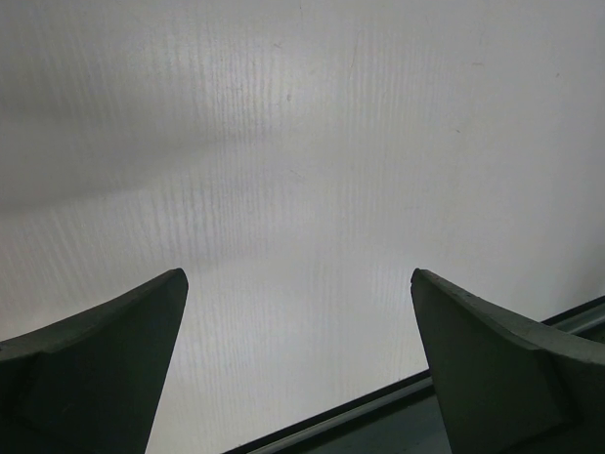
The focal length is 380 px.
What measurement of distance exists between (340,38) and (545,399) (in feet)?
0.615

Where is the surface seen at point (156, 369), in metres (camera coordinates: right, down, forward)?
(-0.046, 0.045, 0.119)

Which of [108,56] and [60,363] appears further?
[108,56]

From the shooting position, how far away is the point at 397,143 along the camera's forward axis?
9.53 inches

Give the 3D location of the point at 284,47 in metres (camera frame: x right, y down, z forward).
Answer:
(-0.009, -0.089, 0.191)

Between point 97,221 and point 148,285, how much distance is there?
3.20 inches

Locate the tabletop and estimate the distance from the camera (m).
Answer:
(299, 169), 0.220 m

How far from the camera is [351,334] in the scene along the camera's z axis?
0.292 metres

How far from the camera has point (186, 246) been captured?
208 millimetres

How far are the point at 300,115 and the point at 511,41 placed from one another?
0.156m

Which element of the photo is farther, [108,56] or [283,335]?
[283,335]

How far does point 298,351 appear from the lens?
27.6 centimetres

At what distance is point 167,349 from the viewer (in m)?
0.128

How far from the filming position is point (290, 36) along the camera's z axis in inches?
7.48

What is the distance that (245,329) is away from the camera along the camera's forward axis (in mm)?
247

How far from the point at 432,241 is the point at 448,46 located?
0.135 meters

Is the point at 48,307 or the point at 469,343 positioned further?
the point at 48,307

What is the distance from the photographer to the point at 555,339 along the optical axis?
0.080 meters
